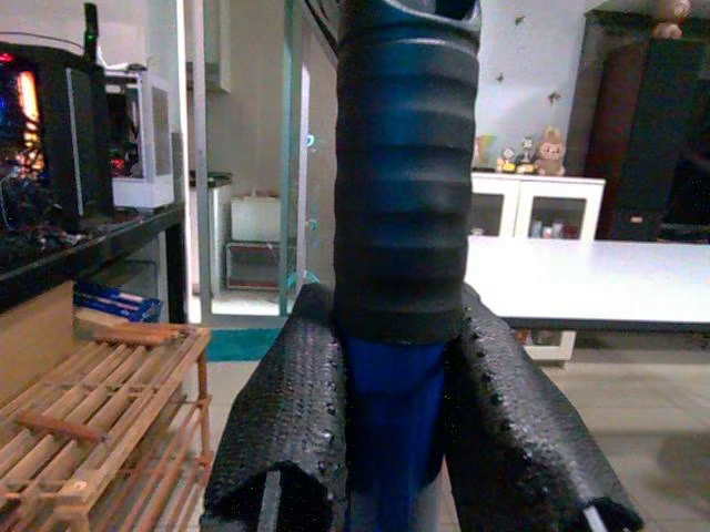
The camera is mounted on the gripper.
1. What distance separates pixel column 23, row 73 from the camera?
102.7 centimetres
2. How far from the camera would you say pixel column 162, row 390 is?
87.3 centimetres
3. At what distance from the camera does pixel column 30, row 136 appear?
108.4 centimetres
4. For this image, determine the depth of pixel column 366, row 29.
6.4 centimetres
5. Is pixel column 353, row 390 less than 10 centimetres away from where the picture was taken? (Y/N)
Y
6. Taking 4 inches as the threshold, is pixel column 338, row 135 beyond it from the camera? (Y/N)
N
